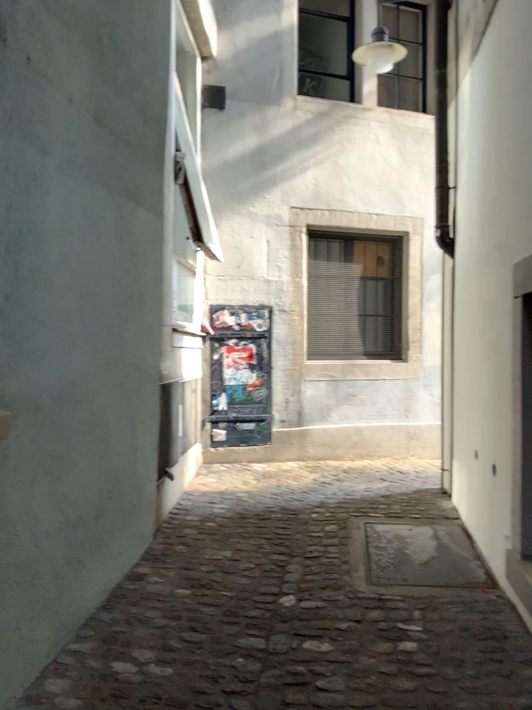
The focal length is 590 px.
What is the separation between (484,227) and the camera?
10.6ft

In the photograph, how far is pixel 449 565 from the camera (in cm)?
312

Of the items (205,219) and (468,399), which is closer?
(468,399)

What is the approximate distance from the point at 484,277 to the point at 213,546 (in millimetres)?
2173

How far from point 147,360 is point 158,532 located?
1.08 metres

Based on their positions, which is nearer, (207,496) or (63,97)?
(63,97)

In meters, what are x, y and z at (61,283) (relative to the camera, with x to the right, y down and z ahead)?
(-0.82, -0.28, 2.34)

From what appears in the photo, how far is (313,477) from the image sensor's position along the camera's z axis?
4828 millimetres

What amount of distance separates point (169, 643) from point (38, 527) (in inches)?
29.6

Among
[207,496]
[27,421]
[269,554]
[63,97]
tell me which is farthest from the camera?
[207,496]

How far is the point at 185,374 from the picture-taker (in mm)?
4578

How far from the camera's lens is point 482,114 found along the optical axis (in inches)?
131

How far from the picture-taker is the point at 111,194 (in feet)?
9.17

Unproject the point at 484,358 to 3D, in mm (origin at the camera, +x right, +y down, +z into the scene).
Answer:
(1177, 26, 3166)

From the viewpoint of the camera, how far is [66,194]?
2369 millimetres

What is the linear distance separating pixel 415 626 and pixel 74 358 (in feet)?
6.12

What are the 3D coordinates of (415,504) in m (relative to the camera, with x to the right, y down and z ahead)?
(1.05, 1.07, 4.14)

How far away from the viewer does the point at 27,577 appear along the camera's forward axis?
2.11m

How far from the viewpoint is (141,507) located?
3279 millimetres

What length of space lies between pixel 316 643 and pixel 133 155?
8.13 ft

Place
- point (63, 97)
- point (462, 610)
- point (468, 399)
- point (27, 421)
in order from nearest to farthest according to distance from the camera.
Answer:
point (27, 421) → point (63, 97) → point (462, 610) → point (468, 399)

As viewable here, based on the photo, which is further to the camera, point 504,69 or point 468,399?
point 468,399

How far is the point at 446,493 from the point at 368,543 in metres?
1.16
